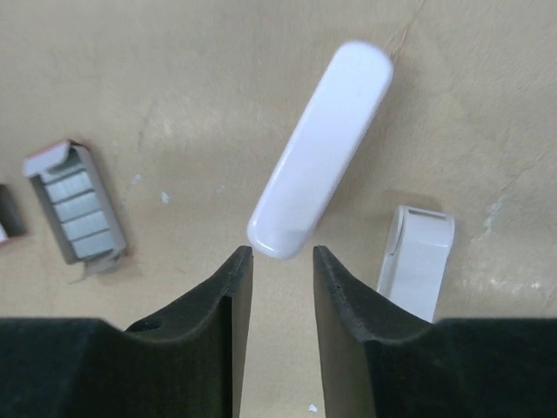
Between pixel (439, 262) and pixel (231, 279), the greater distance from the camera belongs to pixel (439, 262).
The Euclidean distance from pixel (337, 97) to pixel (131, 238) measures 16.1 centimetres.
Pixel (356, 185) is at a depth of 20.8 centimetres.
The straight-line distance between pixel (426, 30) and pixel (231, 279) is 16.0 centimetres.
